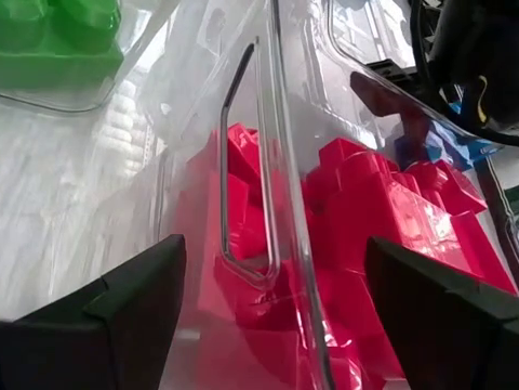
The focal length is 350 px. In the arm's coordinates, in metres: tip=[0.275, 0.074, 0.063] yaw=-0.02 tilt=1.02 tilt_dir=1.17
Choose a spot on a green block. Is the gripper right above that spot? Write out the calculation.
Green block: at (40, 43)
Where the gripper would land: (185, 307)
Offset right in the picture ≈ -0.090 m
Offset up in the picture ≈ 0.091 m
Picture right, in the arm's axes = (cos(yaw), sin(yaw)) = (cos(-0.02), sin(-0.02)) = (1.000, -0.020)
Picture up, in the arm's axes = (-sin(yaw), cos(yaw)) = (0.020, 1.000)
Move = offset right × picture right + offset up × picture up = -0.090 × (1.000, -0.020) + 0.091 × (0.020, 1.000) = (-0.088, 0.093) m
Goal = tip + move = (0.275, 0.074) + (-0.088, 0.093) = (0.187, 0.167) m
Length of the move = √((-0.088)² + 0.093²) = 0.128 m
Lined up (within 0.02 m)? 0.128 ≥ 0.02, so no
